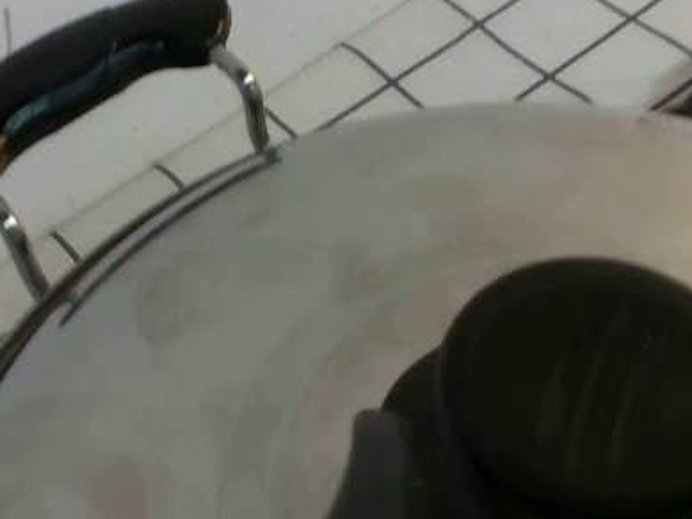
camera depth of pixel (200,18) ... 10.6 inches
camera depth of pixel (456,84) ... 18.5 inches
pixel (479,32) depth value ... 19.3 inches
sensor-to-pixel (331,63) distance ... 19.1 inches
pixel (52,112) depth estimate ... 10.0 inches
